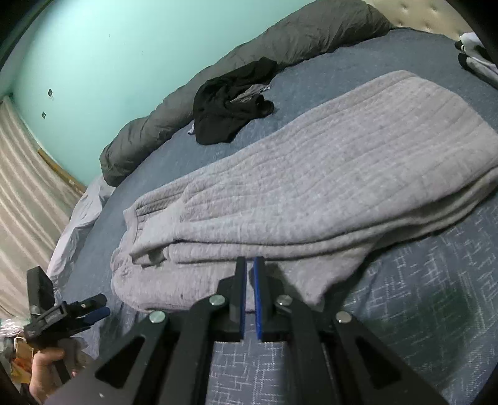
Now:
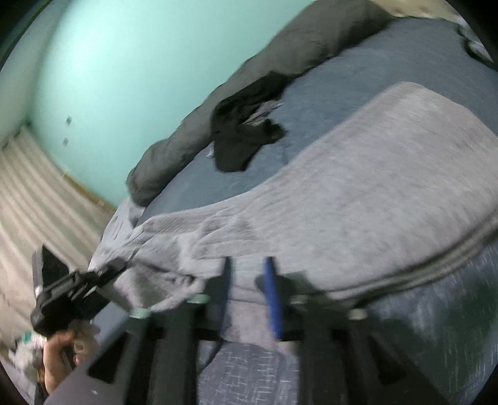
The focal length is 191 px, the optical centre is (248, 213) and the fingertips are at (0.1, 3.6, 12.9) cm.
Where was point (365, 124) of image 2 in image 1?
[364, 97]
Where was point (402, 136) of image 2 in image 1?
[401, 109]
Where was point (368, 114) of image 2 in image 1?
[367, 91]
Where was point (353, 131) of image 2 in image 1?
[353, 102]
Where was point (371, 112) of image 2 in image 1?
[370, 89]
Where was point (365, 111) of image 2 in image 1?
[364, 88]
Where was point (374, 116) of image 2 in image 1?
[373, 93]
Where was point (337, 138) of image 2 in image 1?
[337, 106]
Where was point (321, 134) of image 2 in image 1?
[319, 104]
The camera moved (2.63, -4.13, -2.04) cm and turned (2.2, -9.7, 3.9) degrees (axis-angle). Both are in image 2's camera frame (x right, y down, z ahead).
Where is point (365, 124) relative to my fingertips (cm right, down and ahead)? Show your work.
Match in image 1: (364, 97)
Lens distortion: too large to triangulate
Depth by eye ≈ 15.5 cm
Right of the camera ≈ 12.1 cm
Down from the camera ≈ -9.2 cm
Offset = (right, down, depth) − fingertips = (12.1, -9.2, 15.5) − (0.1, 3.6, 12.9) = (12.0, -12.8, 2.6) cm
If I closed now, would that point be between the fingertips? no
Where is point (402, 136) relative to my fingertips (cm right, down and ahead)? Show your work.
Match in image 1: (401, 109)
Lens distortion: too large to triangulate
Depth by eye ≈ 11.6 cm
Right of the camera ≈ 13.5 cm
Down from the camera ≈ -6.8 cm
Offset = (right, down, depth) − fingertips = (13.5, -6.8, 11.6) − (0.1, 3.6, 12.9) = (13.4, -10.4, -1.3) cm
If I closed now, would that point be between the fingertips? no
